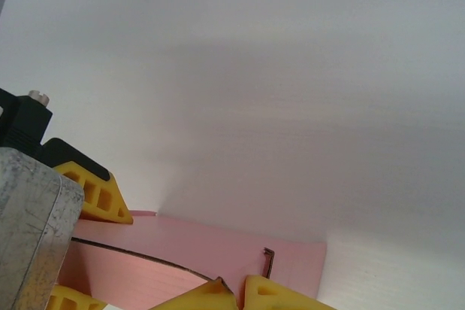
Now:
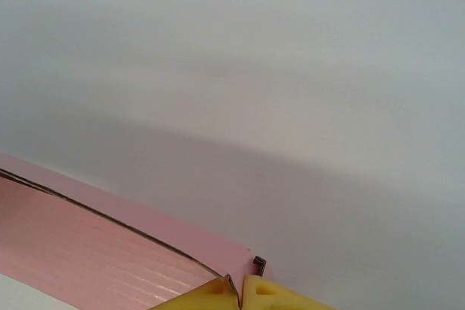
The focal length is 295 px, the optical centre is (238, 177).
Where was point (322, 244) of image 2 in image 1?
[362, 239]
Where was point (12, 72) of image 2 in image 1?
[86, 78]
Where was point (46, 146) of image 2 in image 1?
[114, 143]
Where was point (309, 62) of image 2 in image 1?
[355, 12]
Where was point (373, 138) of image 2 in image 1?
[437, 105]
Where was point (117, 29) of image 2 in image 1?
[158, 16]
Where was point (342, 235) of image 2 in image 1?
[386, 230]
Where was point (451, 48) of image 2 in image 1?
out of view
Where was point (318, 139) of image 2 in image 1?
[363, 113]
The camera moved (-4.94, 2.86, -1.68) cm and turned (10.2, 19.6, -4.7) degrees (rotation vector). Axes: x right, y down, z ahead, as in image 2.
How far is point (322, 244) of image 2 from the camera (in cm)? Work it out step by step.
Match in image 1: (362, 239)
Lens distortion: small
Corrected for the turn = (362, 239) rotated by (-10.2, -19.6, 4.7) degrees = (251, 296)
Parallax in x = 251 - 322 = -71 px
Pixels from centre = 251 - 238 = 13 px
Depth = (focal length × move right - pixels from centre × move ahead) / parallax = (295 × (-4.94) - 13 × (-1.68)) / (-71) = (-1457.3 - (-21.84)) / (-71) = -1435.46 / (-71) = 20.2 cm
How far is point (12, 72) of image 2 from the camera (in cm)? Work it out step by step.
Match in image 1: (86, 78)
Lens distortion: small
Corrected for the turn = (86, 78) rotated by (-10.2, -19.6, 4.7) degrees = (-52, 96)
Parallax in x = -52 - 12 = -64 px
Pixels from centre = -52 - 238 = -290 px
Depth = (focal length × move right - pixels from centre × move ahead) / parallax = (295 × (-4.94) - (-290) × (-1.68)) / (-64) = (-1457.3 - 487.2) / (-64) = -1944.5 / (-64) = 30.4 cm
